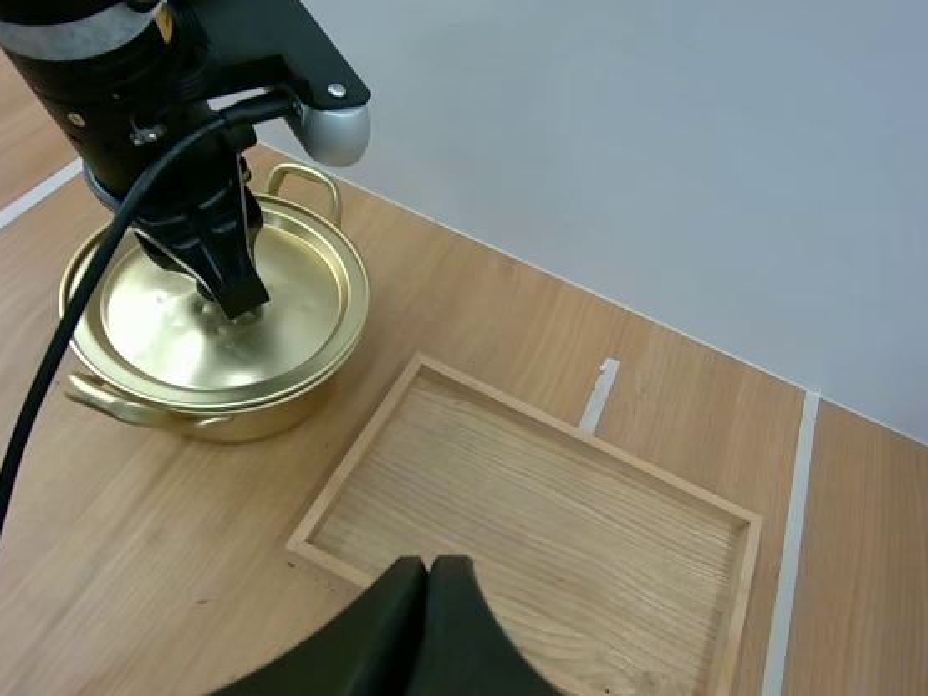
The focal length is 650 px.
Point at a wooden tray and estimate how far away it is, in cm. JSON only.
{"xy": [614, 569], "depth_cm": 40.6}
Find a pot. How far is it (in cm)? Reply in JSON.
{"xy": [173, 367], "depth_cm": 34.8}
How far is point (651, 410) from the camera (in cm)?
48.9
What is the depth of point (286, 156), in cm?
55.6
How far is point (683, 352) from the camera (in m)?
0.53
